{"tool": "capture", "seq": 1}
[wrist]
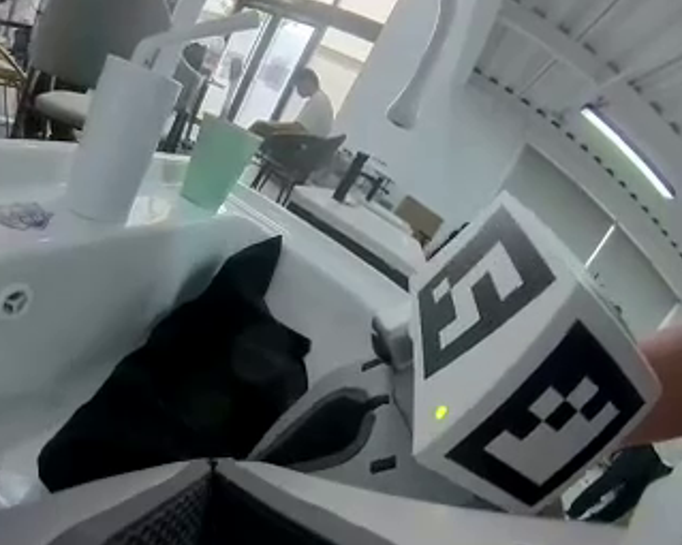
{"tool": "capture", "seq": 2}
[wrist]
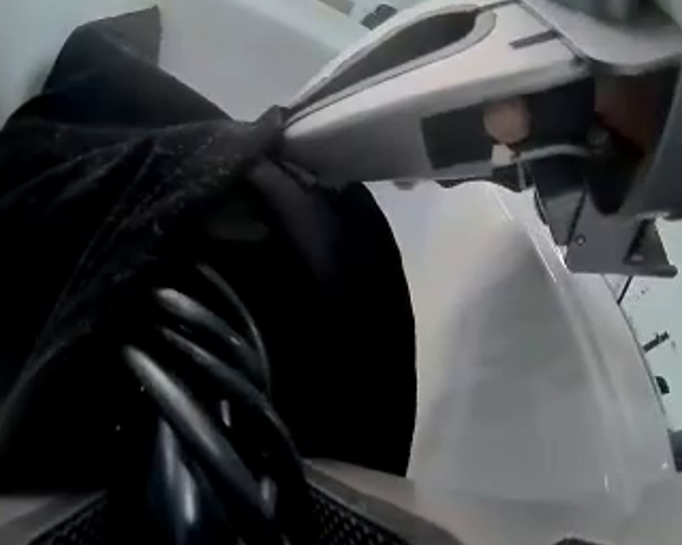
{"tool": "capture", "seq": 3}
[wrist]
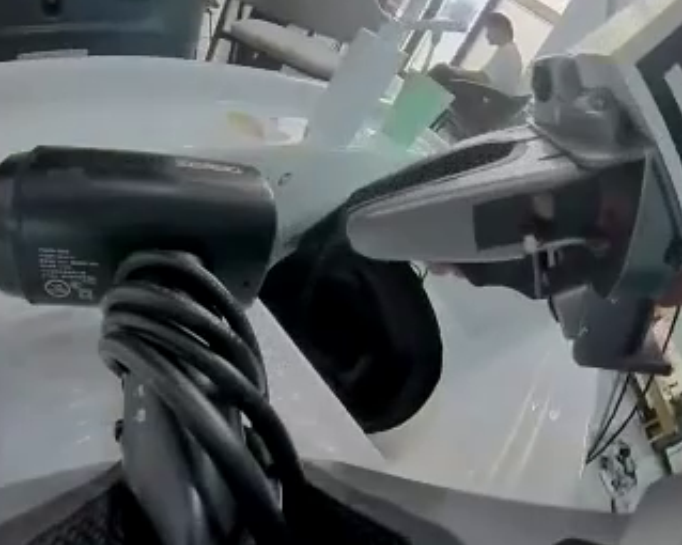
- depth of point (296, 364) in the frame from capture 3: 19.2 centimetres
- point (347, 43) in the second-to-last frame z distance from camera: 22.9 centimetres
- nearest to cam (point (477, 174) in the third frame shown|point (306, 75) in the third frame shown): point (477, 174) in the third frame shown
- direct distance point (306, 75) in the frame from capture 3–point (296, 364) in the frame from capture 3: 102.6 centimetres
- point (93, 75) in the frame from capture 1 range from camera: 52.0 centimetres
